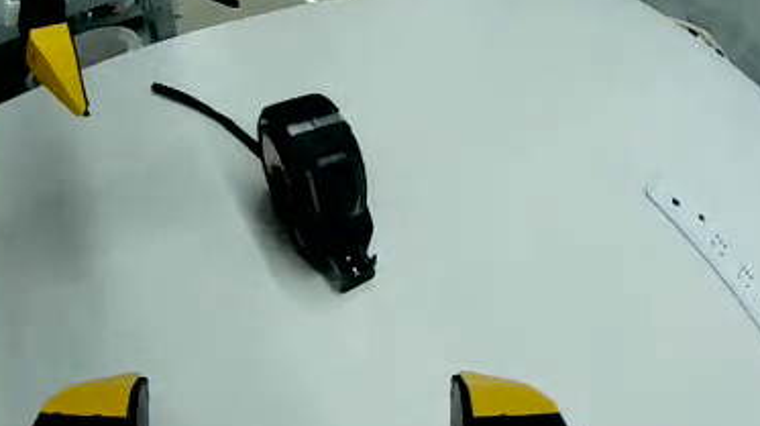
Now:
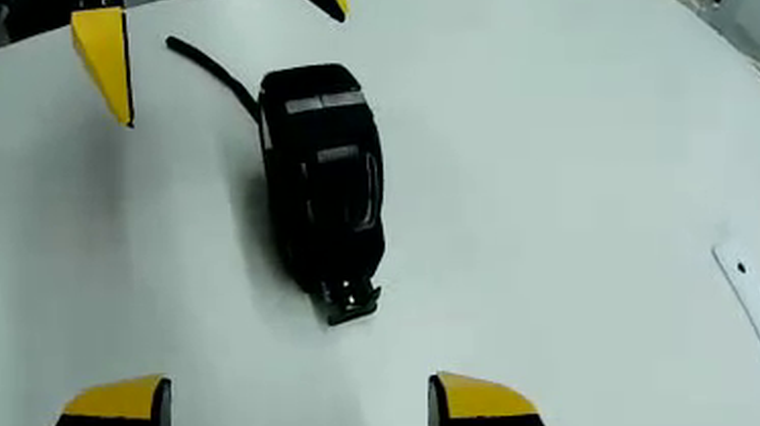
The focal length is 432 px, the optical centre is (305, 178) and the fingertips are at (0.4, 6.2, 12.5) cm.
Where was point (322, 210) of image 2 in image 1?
[325, 204]
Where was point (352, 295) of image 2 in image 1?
[354, 266]
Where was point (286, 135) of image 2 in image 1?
[290, 152]
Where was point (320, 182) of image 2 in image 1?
[322, 183]
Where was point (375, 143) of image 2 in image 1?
[356, 150]
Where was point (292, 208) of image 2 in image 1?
[301, 207]
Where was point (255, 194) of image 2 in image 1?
[260, 205]
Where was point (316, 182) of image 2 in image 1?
[319, 183]
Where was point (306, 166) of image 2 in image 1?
[310, 172]
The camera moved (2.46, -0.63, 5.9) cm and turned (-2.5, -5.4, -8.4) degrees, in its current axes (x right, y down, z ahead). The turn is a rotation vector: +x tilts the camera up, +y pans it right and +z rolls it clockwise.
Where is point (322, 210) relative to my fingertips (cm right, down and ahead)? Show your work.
Same point in image 1: (325, 204)
Lens distortion: small
Corrected for the turn = (325, 204) rotated by (2.5, 5.4, 8.4) degrees = (363, 191)
Shift in x = 363 - 322 = 41 px
Pixels from centre = 363 - 305 = 58 px
Depth = (focal length · move right - pixels from centre · move ahead) / shift = (432 · 2.46 - 58 · 5.9) / 41 = (1062.72 - 342.2) / 41 = 720.52 / 41 = 17.6 cm
Right of the camera = (x - centre x) · depth / focal length = (322 - 305) · 17.6 / 432 = 0.7 cm
Down from the camera = (y - centre y) · depth / focal length = (210 - 178) · 17.6 / 432 = 1.3 cm
Offset = (right, down, depth) - fingertips = (0.7, 1.3, 17.6) - (0.4, 6.2, 12.5) = (0.3, -4.9, 5.1) cm
Between the fingers? no
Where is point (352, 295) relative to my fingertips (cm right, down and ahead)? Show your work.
Same point in image 1: (354, 266)
Lens distortion: small
Corrected for the turn = (354, 266) rotated by (2.5, 5.4, 8.4) degrees = (383, 257)
Shift in y = 257 - 295 = -38 px
Pixels from centre = 257 - 178 = 79 px
Depth = (focal length · move down - pixels from centre · move ahead) / shift = (432 · (-0.63) - 79 · 5.9) / (-38) = (-272.16 - 466.1) / (-38) = -738.26 / (-38) = 19.4 cm
Right of the camera ≈ 2.2 cm
Down from the camera ≈ 5.4 cm
Offset = (right, down, depth) - fingertips = (2.2, 5.4, 19.4) - (0.4, 6.2, 12.5) = (1.8, -0.8, 6.9) cm
Between the fingers? no
